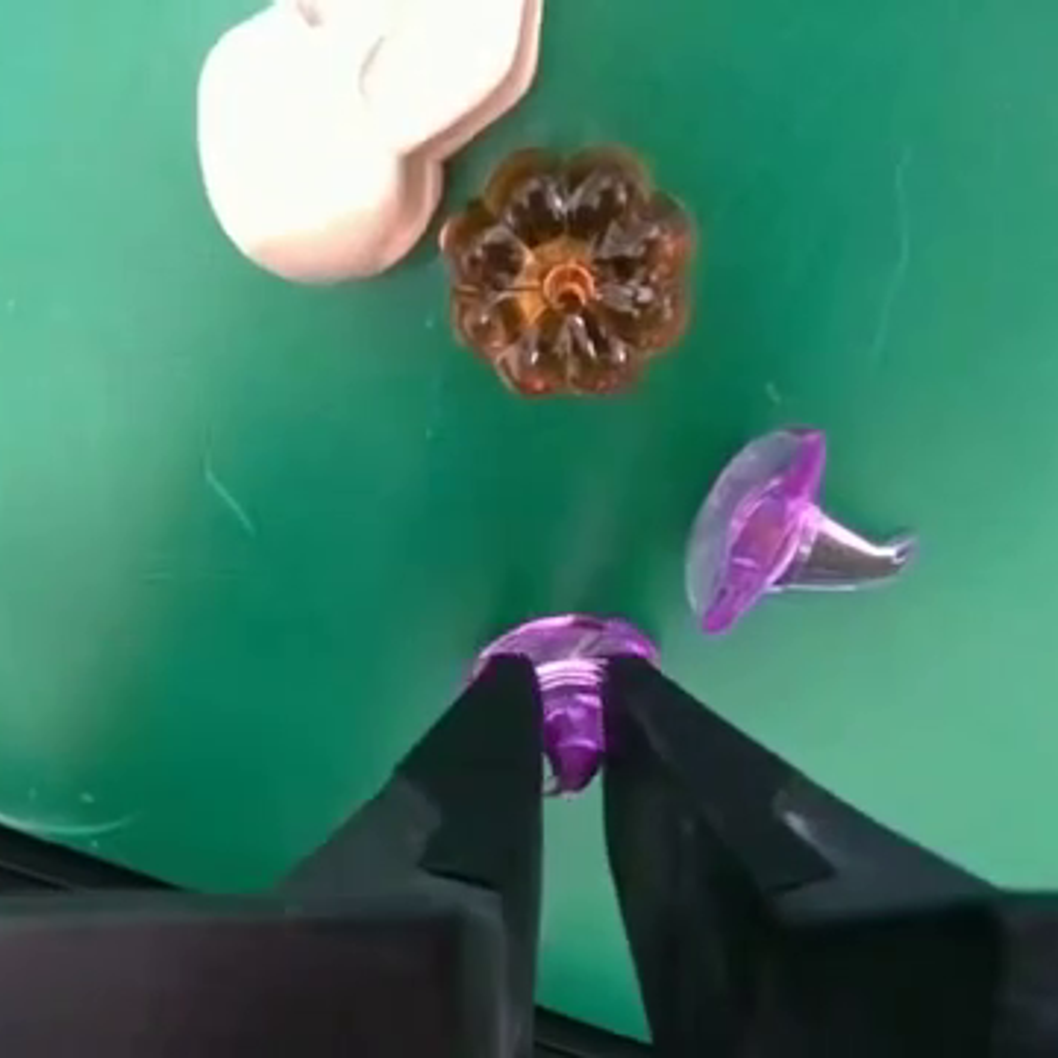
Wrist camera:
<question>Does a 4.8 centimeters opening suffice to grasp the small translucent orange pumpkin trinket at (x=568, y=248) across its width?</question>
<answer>Yes.</answer>
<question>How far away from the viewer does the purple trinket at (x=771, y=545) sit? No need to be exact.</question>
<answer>10 centimeters.</answer>
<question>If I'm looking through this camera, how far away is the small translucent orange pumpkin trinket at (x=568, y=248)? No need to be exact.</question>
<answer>9 centimeters.</answer>
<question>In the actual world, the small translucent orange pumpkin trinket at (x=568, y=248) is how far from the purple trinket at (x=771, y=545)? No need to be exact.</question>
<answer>4 centimeters.</answer>
